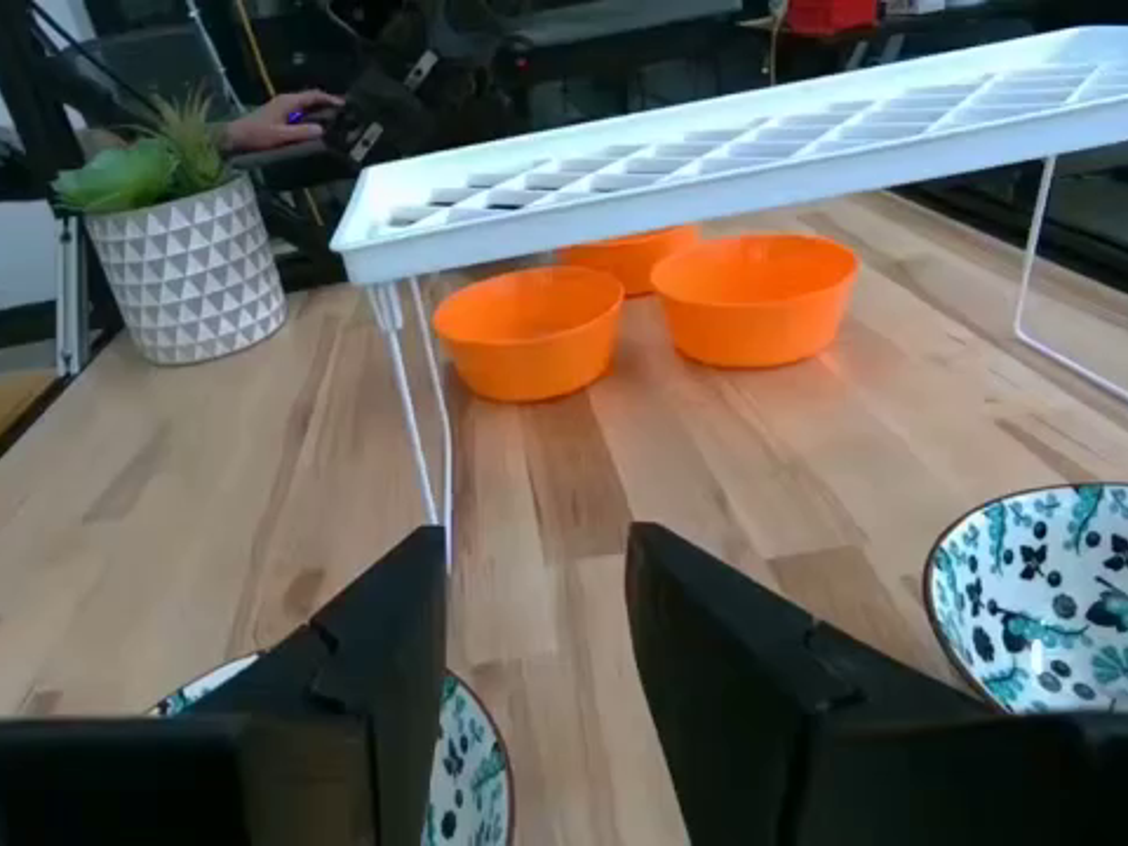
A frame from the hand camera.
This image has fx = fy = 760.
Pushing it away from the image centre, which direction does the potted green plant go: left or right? Left
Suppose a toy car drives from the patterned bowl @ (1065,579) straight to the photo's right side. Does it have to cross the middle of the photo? No
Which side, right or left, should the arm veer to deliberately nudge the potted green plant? Left
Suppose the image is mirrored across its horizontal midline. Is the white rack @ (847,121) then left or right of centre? Right
